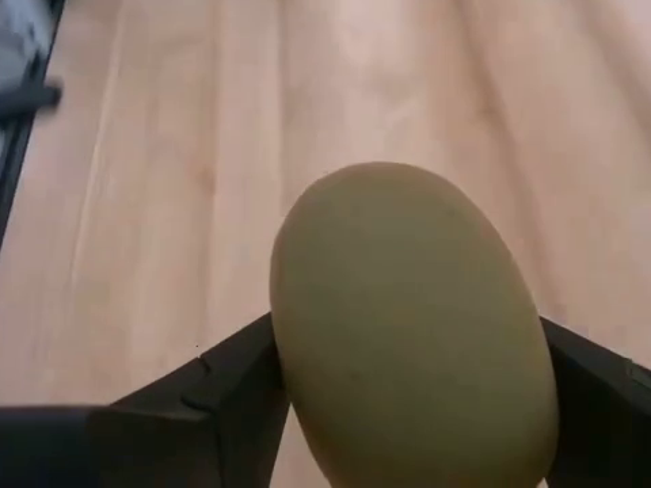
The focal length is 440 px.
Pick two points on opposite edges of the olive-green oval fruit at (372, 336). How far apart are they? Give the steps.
Real size ≈ 4.5 cm
Endpoints: (280, 351), (535, 311)
Size in the image = sqrt((535 - 280)^2 + (351 - 311)^2) = 258 px
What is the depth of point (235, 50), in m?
0.329
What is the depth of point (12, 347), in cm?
25.7
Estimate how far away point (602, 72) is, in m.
0.268
